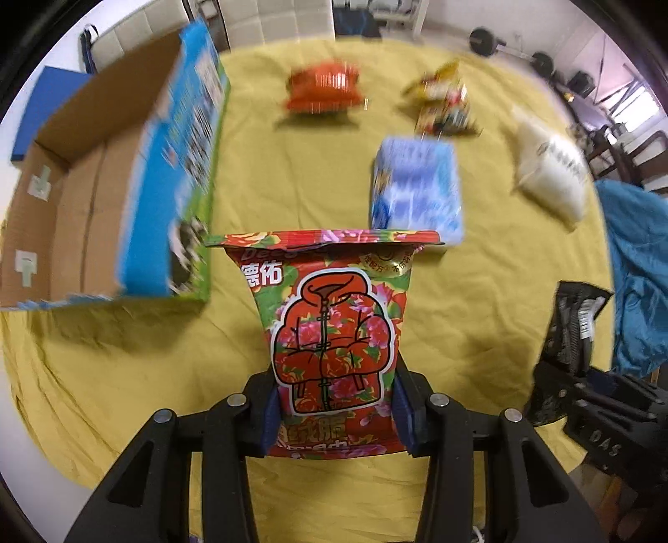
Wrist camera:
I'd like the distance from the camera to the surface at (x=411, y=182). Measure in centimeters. Roughly 18.5 centimeters.
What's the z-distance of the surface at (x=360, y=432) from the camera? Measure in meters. Roughly 0.094 meters.
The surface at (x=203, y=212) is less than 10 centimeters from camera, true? No.
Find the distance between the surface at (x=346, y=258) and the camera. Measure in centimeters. Roughly 9.0 centimeters.
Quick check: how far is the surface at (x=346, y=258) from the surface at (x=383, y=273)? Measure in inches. Roughly 0.6 inches.
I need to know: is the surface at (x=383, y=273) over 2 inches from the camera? Yes.
